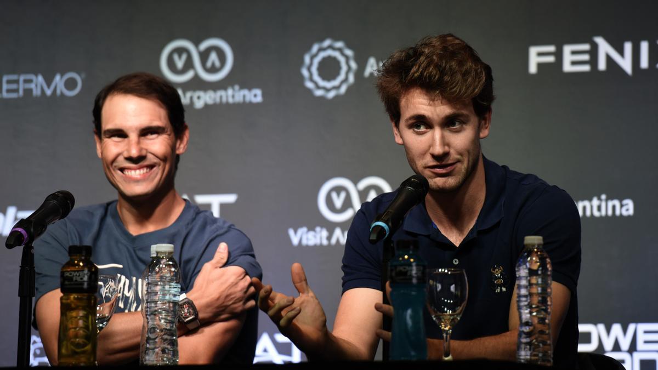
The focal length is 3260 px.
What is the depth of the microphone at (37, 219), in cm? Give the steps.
Edges: (5, 246), (73, 195)
Real span across the line of sight: about 15.8 cm
Span in the image = sqrt((73 - 5)^2 + (246 - 195)^2) = 85 px
Depth = focal length * real span / span in the image = 3260 * 15.8 / 85 = 606.0 cm
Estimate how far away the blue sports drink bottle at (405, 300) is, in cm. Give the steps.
Edges: (407, 239), (408, 360)
Real span across the line of sight: about 21.3 cm
Span in the image = sqrt((408 - 407)^2 + (360 - 239)^2) = 121 px
Depth = focal length * real span / span in the image = 3260 * 21.3 / 121 = 573.9 cm
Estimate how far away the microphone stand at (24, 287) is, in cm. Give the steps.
Edges: (20, 225), (19, 367)
Real span across the line of sight: about 26.1 cm
Span in the image = sqrt((20 - 19)^2 + (367 - 225)^2) = 142 px
Depth = focal length * real span / span in the image = 3260 * 26.1 / 142 = 599.2 cm
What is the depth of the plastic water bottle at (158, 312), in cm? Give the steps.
Edges: (162, 243), (159, 365)
Real span across the line of sight: about 22.5 cm
Span in the image = sqrt((162 - 159)^2 + (365 - 243)^2) = 122 px
Depth = focal length * real span / span in the image = 3260 * 22.5 / 122 = 601.2 cm
